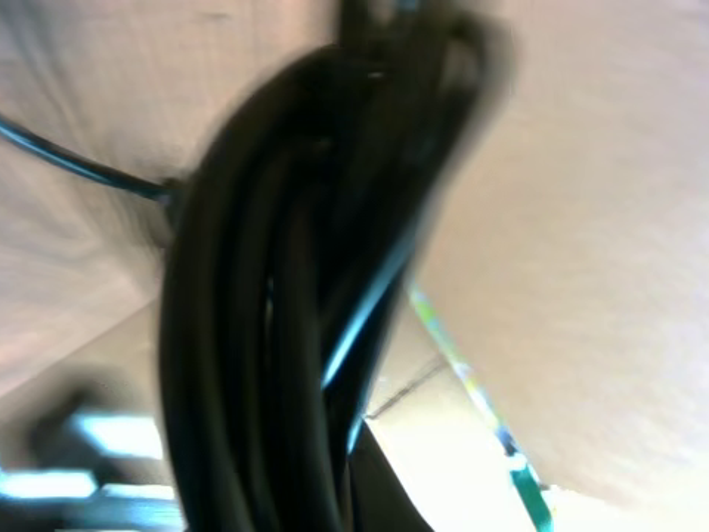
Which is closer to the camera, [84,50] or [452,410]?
[84,50]

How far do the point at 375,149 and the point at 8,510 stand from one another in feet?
0.538

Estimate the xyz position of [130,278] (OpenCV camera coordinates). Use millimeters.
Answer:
(-279, 15, 578)

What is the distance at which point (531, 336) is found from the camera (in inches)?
29.84

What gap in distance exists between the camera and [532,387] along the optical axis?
33.43 inches

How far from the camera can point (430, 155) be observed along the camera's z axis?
0.227ft

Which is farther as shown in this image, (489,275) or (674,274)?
(489,275)

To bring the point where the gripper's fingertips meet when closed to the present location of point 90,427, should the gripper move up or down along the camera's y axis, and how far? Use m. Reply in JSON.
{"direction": "down", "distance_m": 0.021}

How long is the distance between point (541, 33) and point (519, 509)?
37.72 inches

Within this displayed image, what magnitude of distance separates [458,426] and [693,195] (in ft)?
2.374

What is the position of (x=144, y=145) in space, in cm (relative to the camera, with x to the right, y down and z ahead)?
(-12.8, -7.3, 28.3)

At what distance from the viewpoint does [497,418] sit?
105.2 centimetres

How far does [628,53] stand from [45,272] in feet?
1.657

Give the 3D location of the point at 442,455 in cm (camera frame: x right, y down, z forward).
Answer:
(18.1, 39.5, 101.0)

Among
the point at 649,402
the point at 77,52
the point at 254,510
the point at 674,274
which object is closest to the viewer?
the point at 254,510

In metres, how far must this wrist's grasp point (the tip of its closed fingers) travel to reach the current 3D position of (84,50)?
0.174

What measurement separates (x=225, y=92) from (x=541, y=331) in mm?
601

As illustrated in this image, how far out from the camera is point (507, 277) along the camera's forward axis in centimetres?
72.0

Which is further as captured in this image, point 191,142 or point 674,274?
point 674,274

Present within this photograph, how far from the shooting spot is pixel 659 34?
1.237 feet

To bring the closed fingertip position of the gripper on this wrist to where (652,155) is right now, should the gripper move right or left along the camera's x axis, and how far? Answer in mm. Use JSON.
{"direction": "right", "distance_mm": 268}

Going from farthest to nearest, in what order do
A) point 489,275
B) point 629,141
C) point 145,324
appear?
point 145,324
point 489,275
point 629,141

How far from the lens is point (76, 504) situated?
0.147m

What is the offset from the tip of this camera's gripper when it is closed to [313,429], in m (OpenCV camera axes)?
(0.002, -0.014, -0.037)

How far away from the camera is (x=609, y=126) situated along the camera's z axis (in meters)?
0.452

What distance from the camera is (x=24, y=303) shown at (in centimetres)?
40.1

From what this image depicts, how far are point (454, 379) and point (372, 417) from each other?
0.648ft
